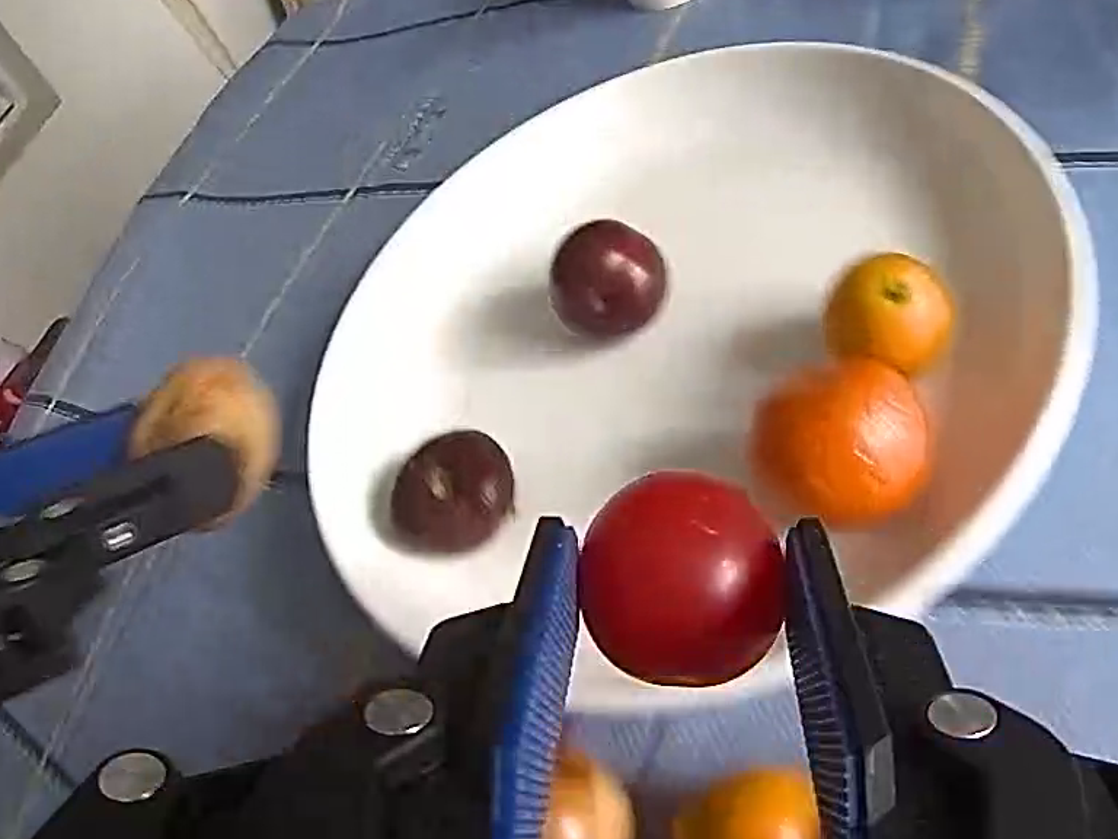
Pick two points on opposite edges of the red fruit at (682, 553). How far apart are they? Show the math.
Actual size ≈ 3.0 cm
Opposite edges: (682, 471), (682, 686)
Size in the image = 686 − 471 = 215 px
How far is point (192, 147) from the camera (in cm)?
56.9
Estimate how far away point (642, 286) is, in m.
0.286
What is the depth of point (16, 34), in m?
1.061
